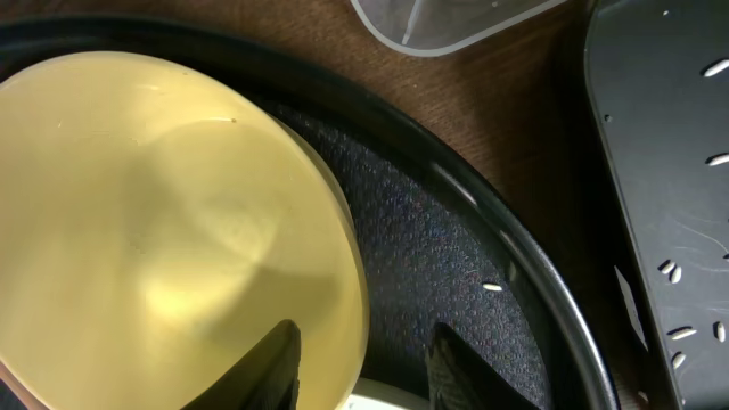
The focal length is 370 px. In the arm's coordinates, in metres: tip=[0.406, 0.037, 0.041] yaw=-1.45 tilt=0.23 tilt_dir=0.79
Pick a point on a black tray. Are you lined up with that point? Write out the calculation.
Black tray: pixel (444, 239)
Where the gripper would land: (378, 269)
Offset right in the image ≈ 0.023 m
Offset up in the image ≈ 0.012 m
Image right, in the arm's axes = (cos(yaw), sin(yaw)) = (cos(-1.45), sin(-1.45)) = (0.121, -0.993)
Image up, in the arm's axes = (-sin(yaw), cos(yaw)) = (0.993, 0.121)
Move = offset right × image right + offset up × image up = 0.023 × (0.121, -0.993) + 0.012 × (0.993, 0.121) = (0.015, -0.021) m
Goal = tip + move = (0.406, 0.037) + (0.015, -0.021) = (0.421, 0.016) m
Distance to move = √(0.015² + (-0.021)²) = 0.026 m
Lined up (within 0.02 m)? 0.026 ≥ 0.02, so no
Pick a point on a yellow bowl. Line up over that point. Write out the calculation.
Yellow bowl: pixel (178, 244)
Where the gripper would land: (378, 269)
Offset right in the image ≈ -0.078 m
Offset up in the image ≈ 0.005 m
Image right, in the arm's axes = (cos(yaw), sin(yaw)) = (cos(-1.45), sin(-1.45)) = (0.121, -0.993)
Image up, in the arm's axes = (-sin(yaw), cos(yaw)) = (0.993, 0.121)
Move = offset right × image right + offset up × image up = -0.078 × (0.121, -0.993) + 0.005 × (0.993, 0.121) = (-0.004, 0.078) m
Goal = tip + move = (0.406, 0.037) + (-0.004, 0.078) = (0.402, 0.115) m
Distance to move = √((-0.004)² + 0.078²) = 0.078 m
Lined up before moving (within 0.02 m)? 0.078 ≥ 0.02, so no
